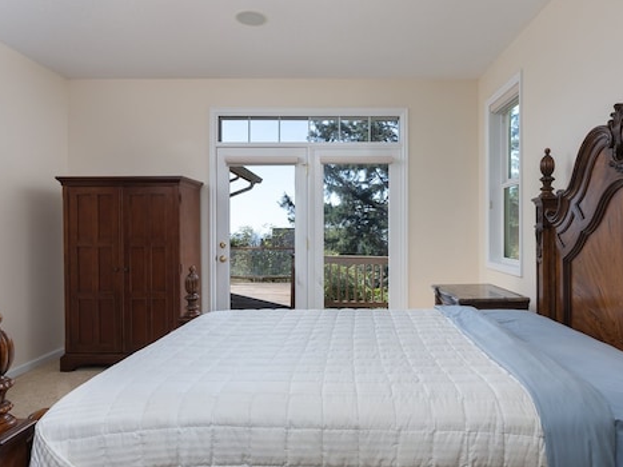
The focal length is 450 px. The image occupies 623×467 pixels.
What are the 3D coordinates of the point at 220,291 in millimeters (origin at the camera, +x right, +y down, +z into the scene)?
(-871, 565, 4494)

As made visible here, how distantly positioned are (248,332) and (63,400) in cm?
85

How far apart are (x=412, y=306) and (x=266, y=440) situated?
10.7 ft

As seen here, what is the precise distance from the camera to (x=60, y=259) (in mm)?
4434

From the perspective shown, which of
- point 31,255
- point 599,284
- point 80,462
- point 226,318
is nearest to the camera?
point 80,462

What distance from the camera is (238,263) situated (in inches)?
178

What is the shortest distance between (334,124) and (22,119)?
2.63 m

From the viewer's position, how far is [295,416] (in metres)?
1.19

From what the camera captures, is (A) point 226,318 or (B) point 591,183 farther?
(A) point 226,318

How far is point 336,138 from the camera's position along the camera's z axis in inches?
171

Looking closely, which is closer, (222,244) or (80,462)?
(80,462)

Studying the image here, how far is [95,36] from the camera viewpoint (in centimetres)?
351

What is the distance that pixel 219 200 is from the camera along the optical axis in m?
4.45

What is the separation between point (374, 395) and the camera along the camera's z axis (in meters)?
1.24

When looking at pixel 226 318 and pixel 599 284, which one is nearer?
pixel 599 284

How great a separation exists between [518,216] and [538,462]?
2.63m

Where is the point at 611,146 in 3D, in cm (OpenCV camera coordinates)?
(129, -37, 185)

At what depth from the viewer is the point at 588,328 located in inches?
81.1

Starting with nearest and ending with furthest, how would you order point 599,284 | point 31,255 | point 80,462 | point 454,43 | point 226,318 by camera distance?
point 80,462 → point 599,284 → point 226,318 → point 454,43 → point 31,255

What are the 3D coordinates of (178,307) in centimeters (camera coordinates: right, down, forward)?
(-111, 62, 390)

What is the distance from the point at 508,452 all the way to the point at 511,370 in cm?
29

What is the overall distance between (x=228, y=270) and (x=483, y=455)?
363 cm

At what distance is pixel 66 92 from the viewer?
4.52m
